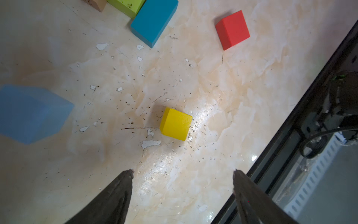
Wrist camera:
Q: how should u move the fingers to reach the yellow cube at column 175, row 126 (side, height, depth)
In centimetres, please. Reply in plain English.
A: 0.4 cm left, 1.8 cm up and 3.8 cm forward to reach the yellow cube at column 175, row 126.
